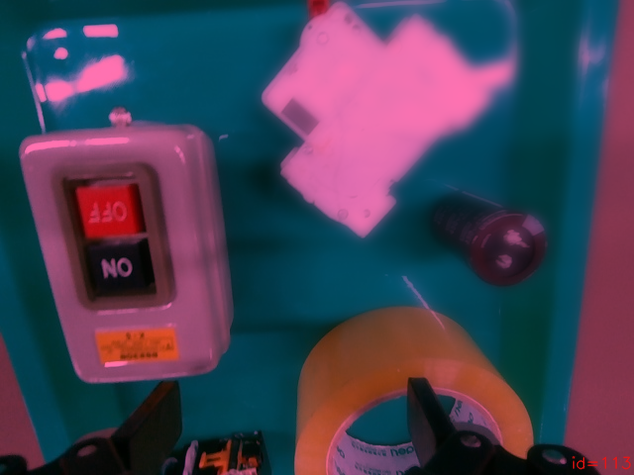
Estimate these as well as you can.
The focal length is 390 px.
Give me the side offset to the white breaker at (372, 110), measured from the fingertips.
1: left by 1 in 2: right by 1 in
2

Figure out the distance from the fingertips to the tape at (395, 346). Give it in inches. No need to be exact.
2 in.

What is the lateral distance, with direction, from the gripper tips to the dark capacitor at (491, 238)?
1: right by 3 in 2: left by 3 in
1

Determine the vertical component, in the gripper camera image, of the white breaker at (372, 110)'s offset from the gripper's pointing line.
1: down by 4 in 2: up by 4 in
2

